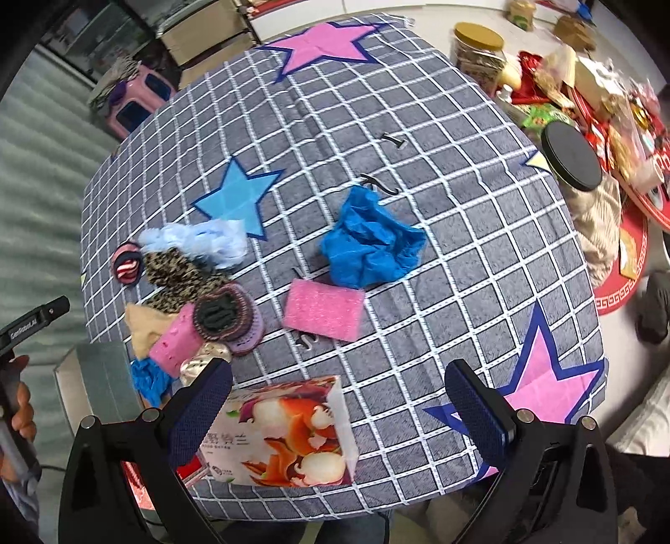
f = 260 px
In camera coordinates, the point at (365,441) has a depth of twenty-three centimetres.
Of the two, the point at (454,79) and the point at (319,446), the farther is the point at (454,79).
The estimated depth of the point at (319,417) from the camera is eighteen centimetres.
